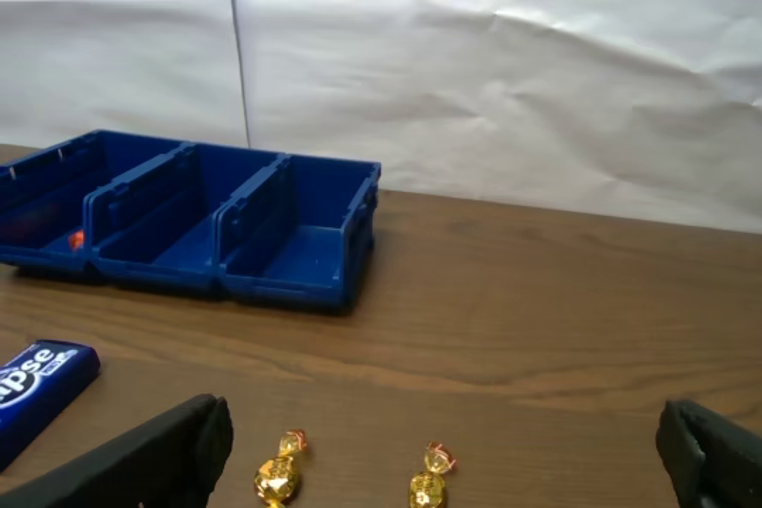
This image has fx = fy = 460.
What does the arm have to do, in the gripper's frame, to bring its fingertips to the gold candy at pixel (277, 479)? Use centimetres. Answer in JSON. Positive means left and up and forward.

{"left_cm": 9.4, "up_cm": -14.6, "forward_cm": 8.5}

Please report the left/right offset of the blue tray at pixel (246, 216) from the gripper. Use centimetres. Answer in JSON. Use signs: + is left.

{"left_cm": 17.5}

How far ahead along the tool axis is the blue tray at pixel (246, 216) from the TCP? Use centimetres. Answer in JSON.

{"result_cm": 28.0}

